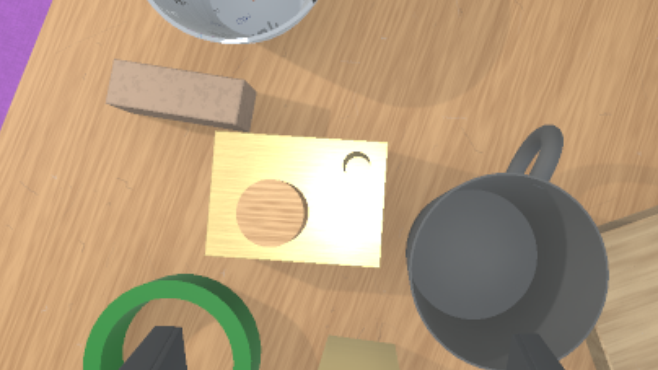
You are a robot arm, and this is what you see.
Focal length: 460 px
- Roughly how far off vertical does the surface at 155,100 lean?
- Approx. 89 degrees.
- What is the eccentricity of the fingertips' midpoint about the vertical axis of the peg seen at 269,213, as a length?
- Approx. 5.6 centimeters.
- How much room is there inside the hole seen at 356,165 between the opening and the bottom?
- Approx. 2.9 centimeters.
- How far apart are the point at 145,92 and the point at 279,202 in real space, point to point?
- Approx. 10.7 centimeters.
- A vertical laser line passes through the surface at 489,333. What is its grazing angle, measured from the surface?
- Approx. 4 degrees.
